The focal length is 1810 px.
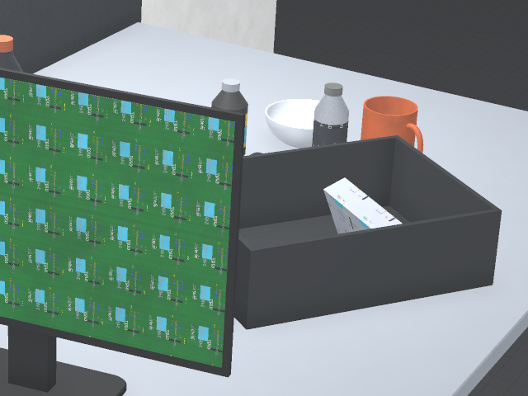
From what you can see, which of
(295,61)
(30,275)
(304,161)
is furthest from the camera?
(295,61)

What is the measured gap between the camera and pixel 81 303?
218.8 cm

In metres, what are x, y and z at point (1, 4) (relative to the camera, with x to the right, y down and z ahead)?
(-0.464, -0.341, 3.188)

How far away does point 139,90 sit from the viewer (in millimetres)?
3288

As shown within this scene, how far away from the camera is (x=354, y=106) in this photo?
3.273 meters

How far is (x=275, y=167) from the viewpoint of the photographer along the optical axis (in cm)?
274.6

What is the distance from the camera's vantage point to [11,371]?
2.276 m

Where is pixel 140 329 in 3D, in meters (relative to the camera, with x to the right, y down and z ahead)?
(-0.148, 0.158, 2.172)

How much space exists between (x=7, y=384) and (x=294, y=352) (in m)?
0.391

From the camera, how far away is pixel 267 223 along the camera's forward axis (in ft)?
9.123

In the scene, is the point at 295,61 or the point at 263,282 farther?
the point at 295,61

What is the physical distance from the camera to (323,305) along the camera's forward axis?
99.03 inches

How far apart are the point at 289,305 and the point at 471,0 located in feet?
12.217

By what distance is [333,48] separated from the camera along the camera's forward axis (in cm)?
553.7

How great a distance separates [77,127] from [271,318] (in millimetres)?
512

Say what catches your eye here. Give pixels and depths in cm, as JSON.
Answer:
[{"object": "bottle", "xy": [331, 117], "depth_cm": 295.1}]

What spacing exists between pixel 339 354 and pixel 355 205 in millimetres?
295

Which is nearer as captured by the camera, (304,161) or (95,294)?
(95,294)
